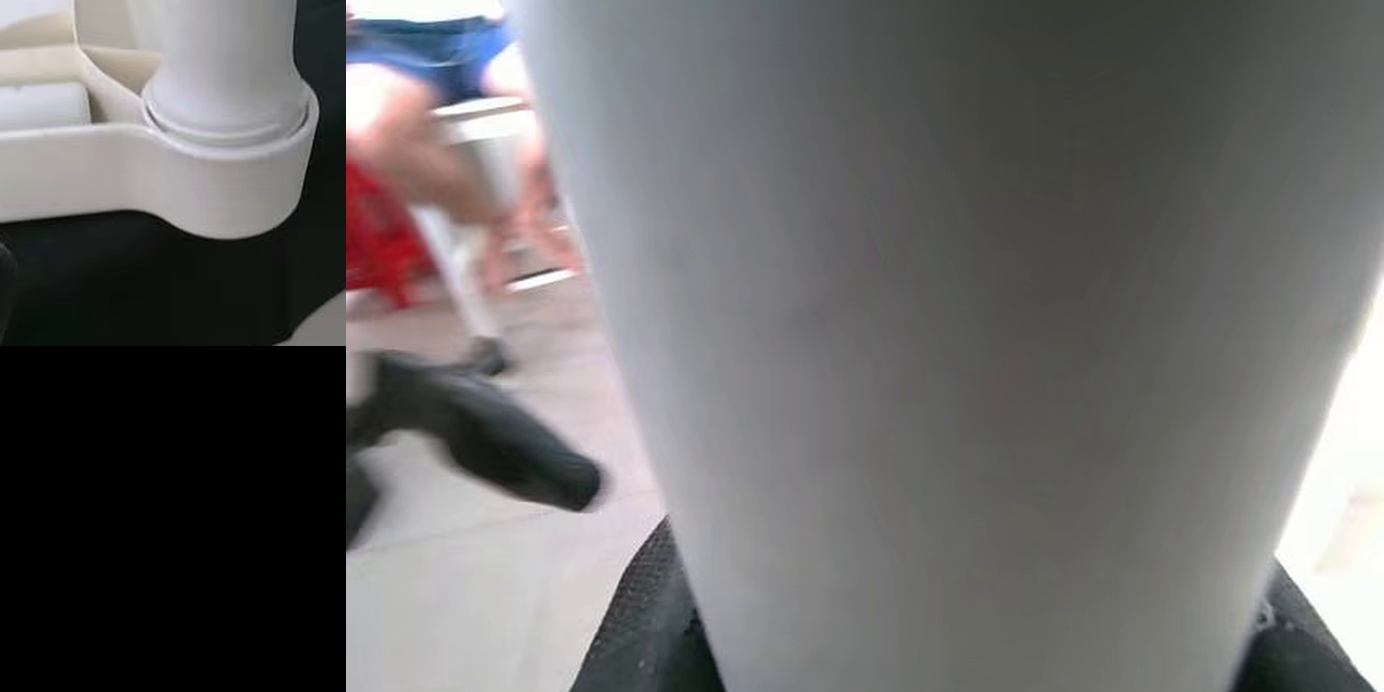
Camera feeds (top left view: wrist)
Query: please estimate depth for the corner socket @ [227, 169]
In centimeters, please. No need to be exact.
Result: Approximately 22 cm.
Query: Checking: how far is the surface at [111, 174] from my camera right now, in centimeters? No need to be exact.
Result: Approximately 24 cm.
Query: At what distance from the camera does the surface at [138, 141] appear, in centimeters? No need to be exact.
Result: Roughly 23 cm from the viewpoint.
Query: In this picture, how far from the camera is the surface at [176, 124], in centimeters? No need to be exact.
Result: 22 cm or so.
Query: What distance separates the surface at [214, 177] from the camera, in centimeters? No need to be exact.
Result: 22 cm, roughly.
